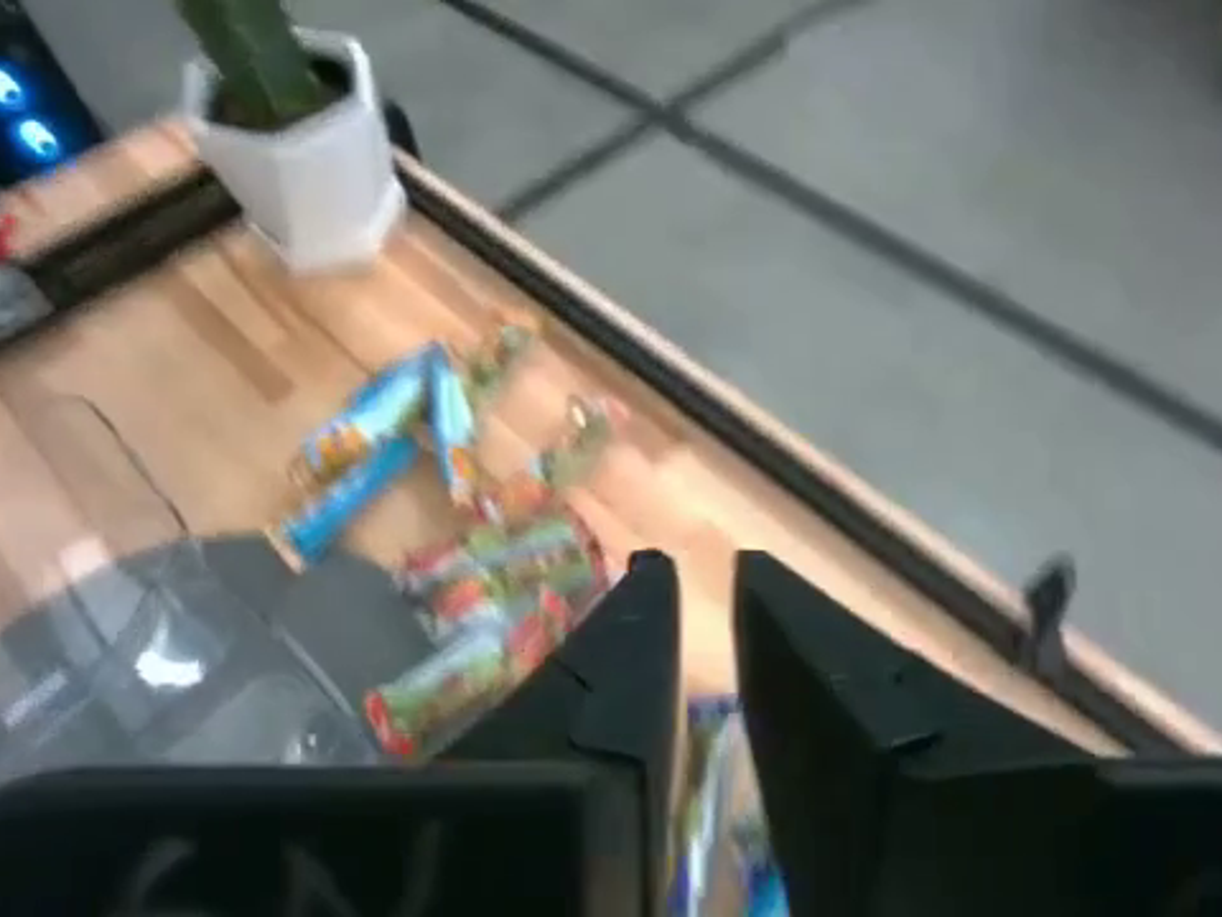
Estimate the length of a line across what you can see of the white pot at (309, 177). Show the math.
Real size ~ 12.8 cm
Edges: (220, 177), (384, 129)
Apparent size = sqrt((384 - 220)**2 + (177 - 129)**2) = 171 px
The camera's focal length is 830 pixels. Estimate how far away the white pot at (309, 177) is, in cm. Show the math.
Depth = focal length * real size / apparent size = 830 * 12.8 / 171 = 62.1 cm
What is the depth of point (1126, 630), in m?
1.377
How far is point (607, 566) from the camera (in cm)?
54.5
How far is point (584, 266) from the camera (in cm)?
186.8
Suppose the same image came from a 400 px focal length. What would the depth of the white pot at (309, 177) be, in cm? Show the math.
Depth = focal length * real size / apparent size = 400 * 12.8 / 171 = 29.9 cm
